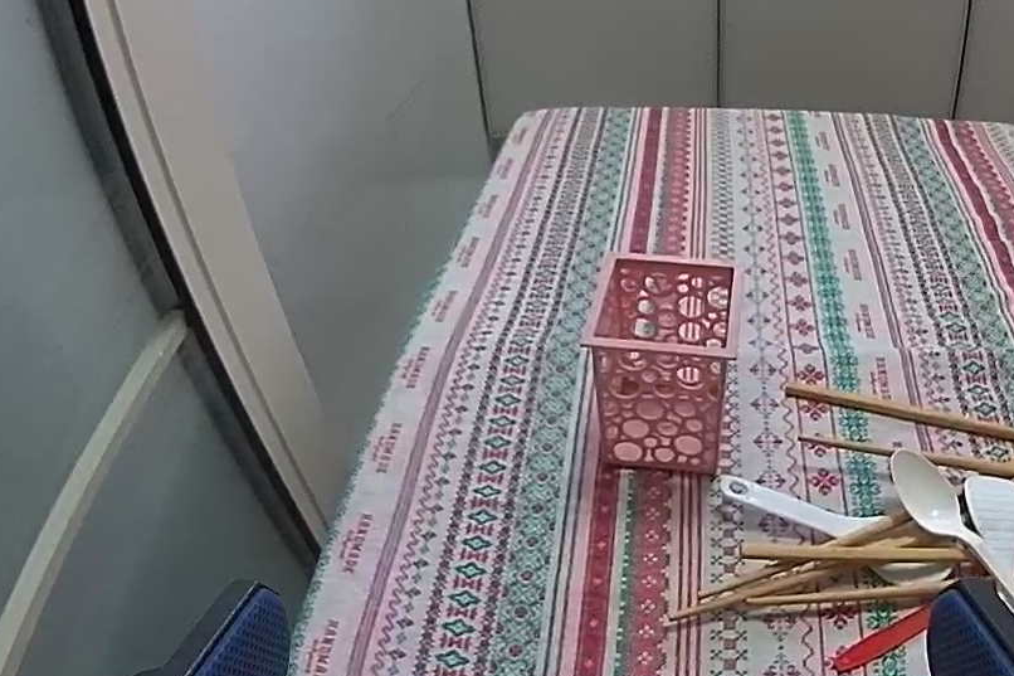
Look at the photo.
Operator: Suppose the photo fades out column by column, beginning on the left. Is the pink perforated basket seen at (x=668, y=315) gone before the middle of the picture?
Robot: no
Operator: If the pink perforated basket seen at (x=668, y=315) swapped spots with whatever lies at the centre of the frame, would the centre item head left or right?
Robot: right
